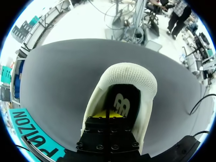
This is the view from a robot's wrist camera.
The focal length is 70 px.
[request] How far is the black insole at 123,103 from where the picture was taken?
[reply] 0.113 metres
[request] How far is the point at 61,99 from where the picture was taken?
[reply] 0.163 metres
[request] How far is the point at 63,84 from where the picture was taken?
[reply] 0.168 metres
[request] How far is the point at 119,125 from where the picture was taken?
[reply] 0.073 metres
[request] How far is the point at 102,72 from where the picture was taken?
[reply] 0.164 metres
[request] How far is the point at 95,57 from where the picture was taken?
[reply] 0.171 metres
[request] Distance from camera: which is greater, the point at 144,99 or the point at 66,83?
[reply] the point at 66,83
